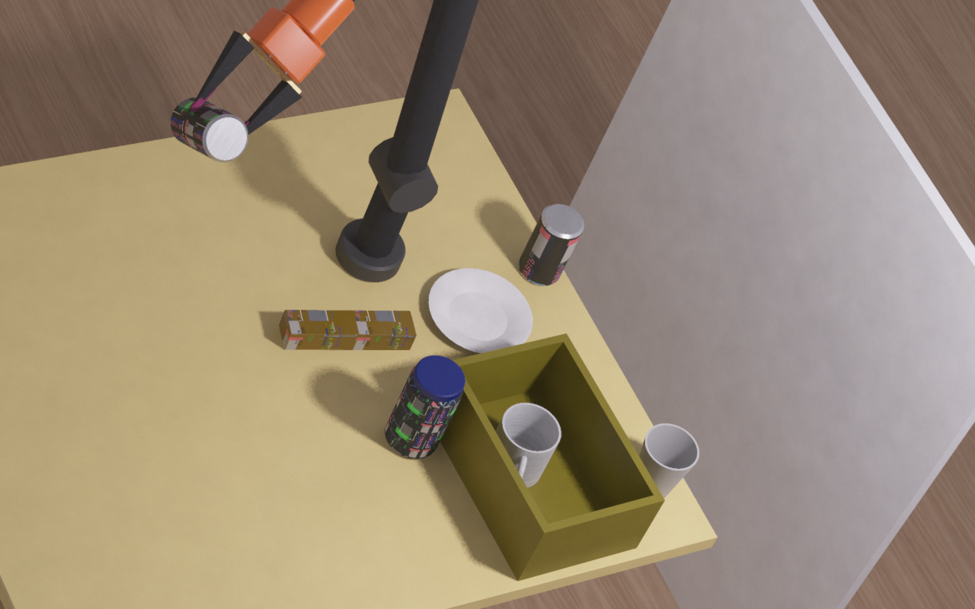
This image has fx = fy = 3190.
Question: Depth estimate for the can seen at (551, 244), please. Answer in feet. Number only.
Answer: 15

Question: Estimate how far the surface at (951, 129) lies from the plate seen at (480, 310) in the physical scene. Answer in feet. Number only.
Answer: 6

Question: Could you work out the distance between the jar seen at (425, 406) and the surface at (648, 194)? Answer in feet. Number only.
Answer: 3

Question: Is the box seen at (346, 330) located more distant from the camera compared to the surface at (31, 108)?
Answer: No.

